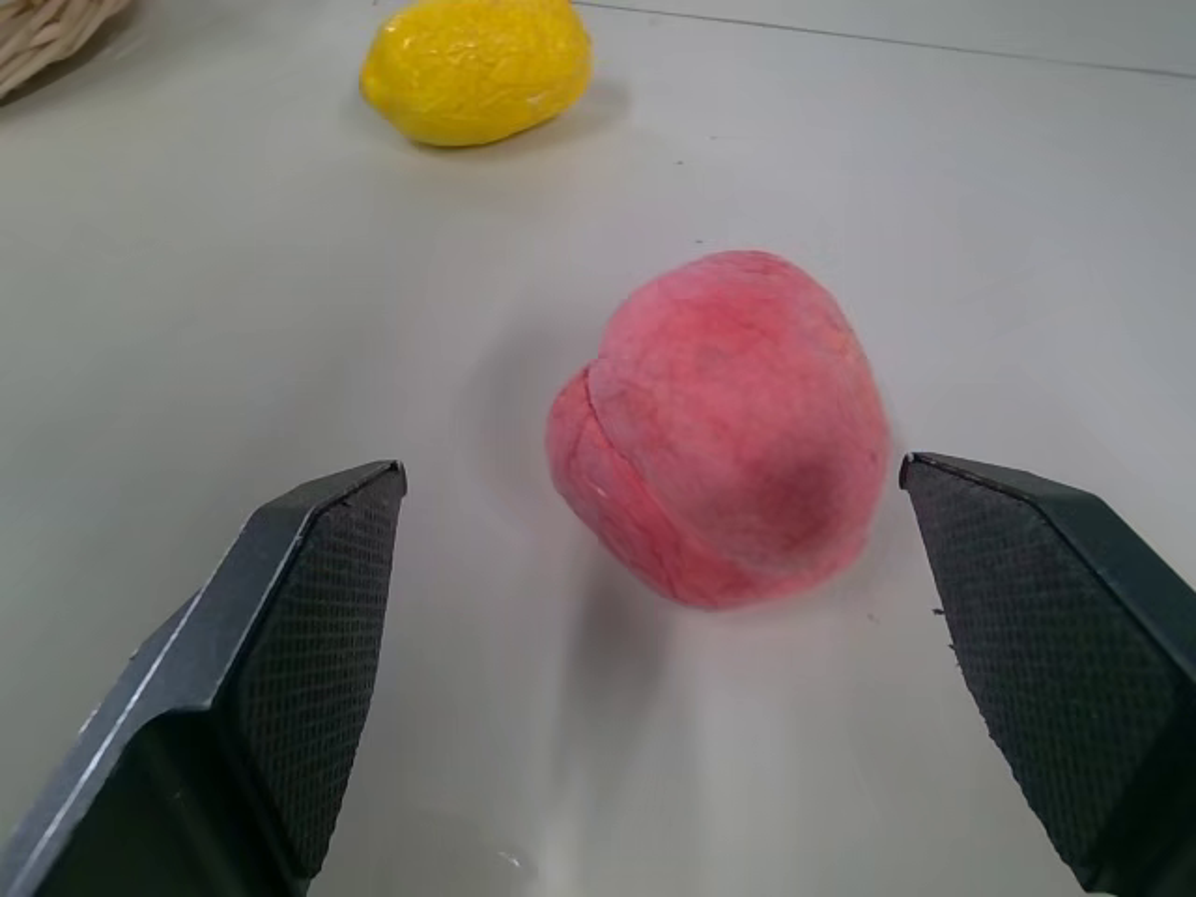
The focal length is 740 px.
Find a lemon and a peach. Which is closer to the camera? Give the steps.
Lemon: pixel (479, 70), depth: about 22.8 cm
Peach: pixel (720, 430), depth: about 12.5 cm
Compare the depths: 12.5 < 22.8
Answer: peach
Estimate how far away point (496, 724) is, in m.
0.136
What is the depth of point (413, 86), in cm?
22.7
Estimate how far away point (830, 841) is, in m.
0.124
